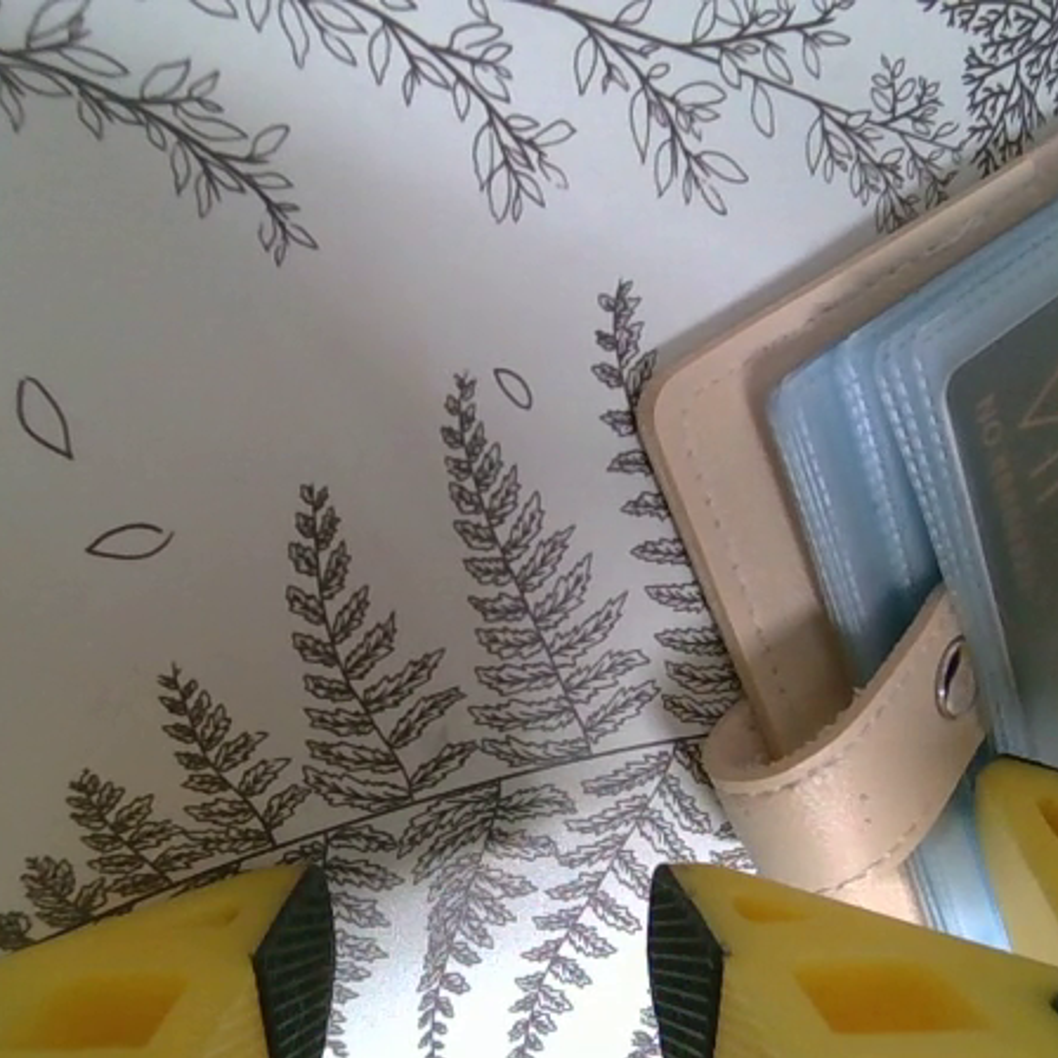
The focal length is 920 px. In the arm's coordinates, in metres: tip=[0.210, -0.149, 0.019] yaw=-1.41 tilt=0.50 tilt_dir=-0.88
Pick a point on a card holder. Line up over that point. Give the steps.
Card holder: at (834, 773)
Spot straight below the gripper: (459, 868)
Offset right in the image ≈ 0.036 m
Offset up in the image ≈ 0.010 m
Image right, in the arm's axes = (cos(yaw), sin(yaw)) = (cos(-1.41), sin(-1.41)) = (0.160, -0.987)
Image up, in the arm's axes = (-sin(yaw), cos(yaw)) = (0.987, 0.160)
Move = offset right × image right + offset up × image up = 0.036 × (0.160, -0.987) + 0.010 × (0.987, 0.160) = (0.016, -0.034) m
New position = tip + move = (0.210, -0.149) + (0.016, -0.034) = (0.226, -0.183) m
Distance to move = √(0.016² + (-0.034)²) = 0.038 m
Lined up to begin with (within 0.02 m)? 0.038 ≥ 0.02, so no
